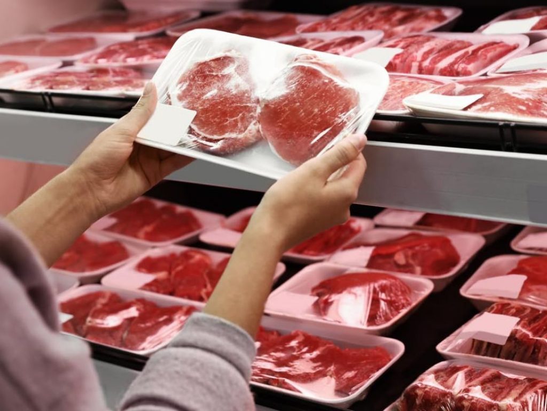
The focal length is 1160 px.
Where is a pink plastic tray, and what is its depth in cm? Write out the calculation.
Position in the image: (141, 279)
Endpoints: (102, 279), (284, 265)
Size in the image = sqrt((284 - 102)^2 + (279 - 265)^2) = 183 px
Real size: about 26.6 cm
Distance from the camera = focal length * real size / size in the image = 1160 * 26.6 / 183 = 168.6 cm
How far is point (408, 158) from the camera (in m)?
1.18
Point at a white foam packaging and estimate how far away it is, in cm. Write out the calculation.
Position in the image: (264, 92)
Endpoints: (157, 108), (384, 92)
Size in the image = sqrt((384 - 157)^2 + (108 - 92)^2) = 228 px
Real size: about 24.4 cm
Distance from the camera = focal length * real size / size in the image = 1160 * 24.4 / 228 = 124.1 cm
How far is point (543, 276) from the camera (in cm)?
145.7
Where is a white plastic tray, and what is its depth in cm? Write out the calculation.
Position in the image: (336, 271)
Endpoints: (272, 292), (424, 298)
Size in the image = sqrt((424 - 272)^2 + (298 - 292)^2) = 152 px
Real size: about 20.2 cm
Distance from the camera = focal length * real size / size in the image = 1160 * 20.2 / 152 = 154.2 cm
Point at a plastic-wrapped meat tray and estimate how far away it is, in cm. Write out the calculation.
Position in the image: (175, 273)
Endpoints: (103, 278), (283, 268)
Size in the image = sqrt((283 - 103)^2 + (278 - 268)^2) = 180 px
Real size: about 26.2 cm
Distance from the camera = focal length * real size / size in the image = 1160 * 26.2 / 180 = 168.8 cm
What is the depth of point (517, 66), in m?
1.30
